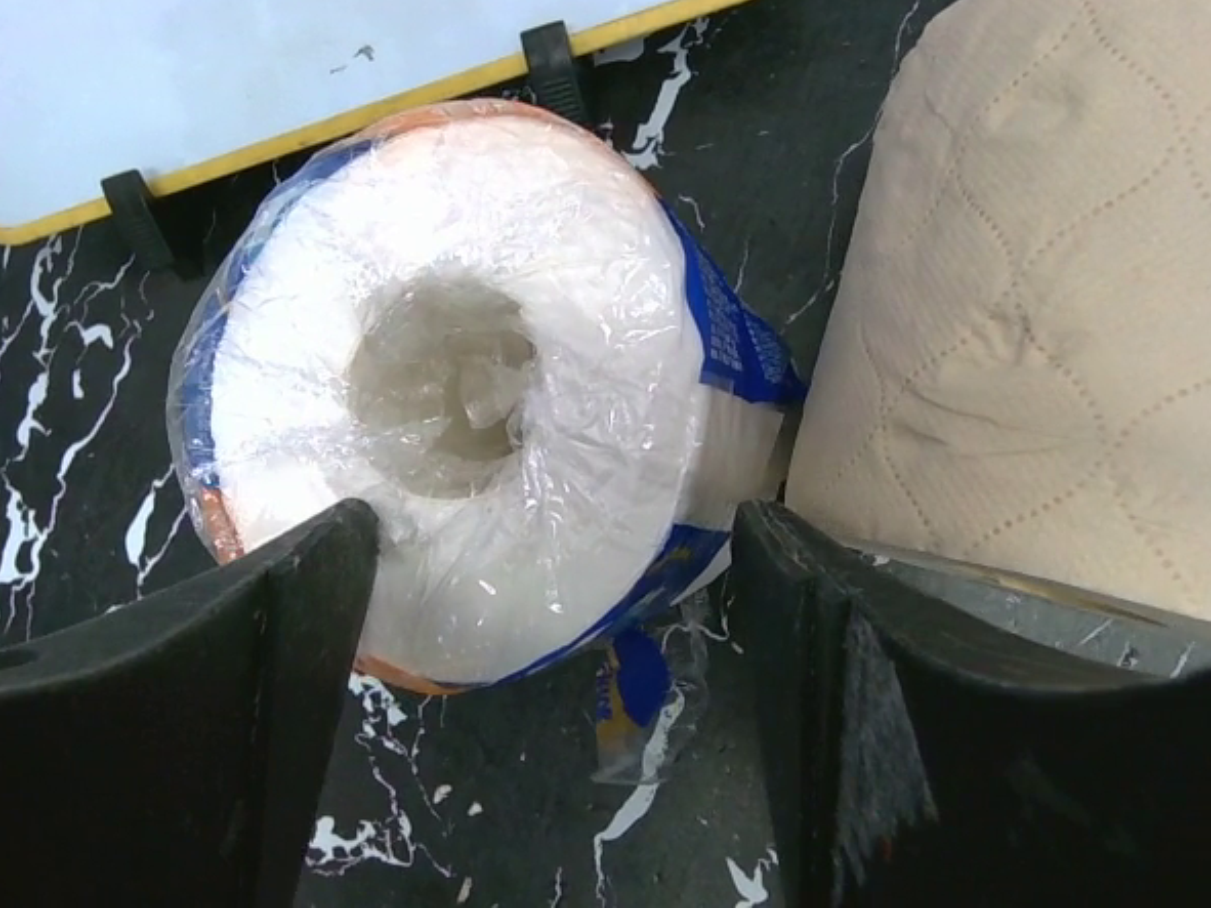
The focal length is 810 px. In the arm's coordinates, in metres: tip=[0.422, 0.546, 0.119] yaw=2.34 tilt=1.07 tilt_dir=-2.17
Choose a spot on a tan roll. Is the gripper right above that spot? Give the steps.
Tan roll: at (1048, 294)
Where the gripper would land: (553, 514)
Gap right in the image ≈ 0.083 m
Gap up in the image ≈ 0.032 m
Image right, in the arm's axes = (cos(yaw), sin(yaw)) = (cos(2.34), sin(2.34)) = (-0.696, 0.718)
Image up, in the arm's axes = (-sin(yaw), cos(yaw)) = (-0.718, -0.696)
Move = gap right · image right + gap up · image up = 0.083 · (-0.696, 0.718) + 0.032 · (-0.718, -0.696) = (-0.081, 0.037) m
New position = tip + move = (0.422, 0.546) + (-0.081, 0.037) = (0.341, 0.583) m
Length of the move = √((-0.081)² + 0.037²) = 0.089 m
Lined up (within 0.02 m)? 0.089 ≥ 0.02, so no
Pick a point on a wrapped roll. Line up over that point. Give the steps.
Wrapped roll: at (607, 355)
Where the gripper would land: (553, 514)
Gap right in the image ≈ 0.015 m
Gap up in the image ≈ 0.024 m
Image right, in the arm's axes = (cos(yaw), sin(yaw)) = (cos(2.34), sin(2.34)) = (-0.696, 0.718)
Image up, in the arm's axes = (-sin(yaw), cos(yaw)) = (-0.718, -0.696)
Move = gap right · image right + gap up · image up = 0.015 · (-0.696, 0.718) + 0.024 · (-0.718, -0.696) = (-0.028, -0.006) m
New position = tip + move = (0.422, 0.546) + (-0.028, -0.006) = (0.394, 0.540) m
Length of the move = √((-0.028)² + (-0.006)²) = 0.029 m
Lined up to begin with (within 0.02 m)? 0.029 ≥ 0.02, so no
